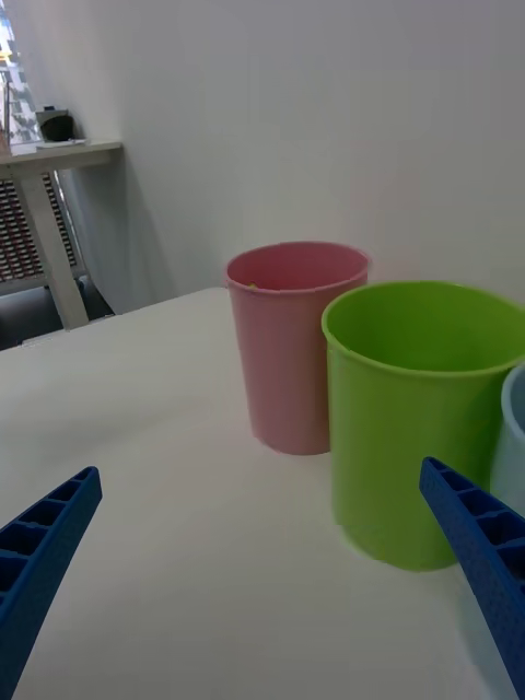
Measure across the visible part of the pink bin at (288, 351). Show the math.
True size ≈ 25.9 cm
Edges: (259, 440), (304, 242)
Apparent size = √((304 - 259)² + (440 - 242)²) = 203 px
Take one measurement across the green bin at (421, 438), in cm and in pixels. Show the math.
True size ≈ 26.7 cm
Edges: (423, 281), (423, 570)
Apparent size = 570 - 281 = 289 px
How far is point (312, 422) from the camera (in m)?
0.506
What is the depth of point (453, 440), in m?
0.305
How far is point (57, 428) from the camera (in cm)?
62.5
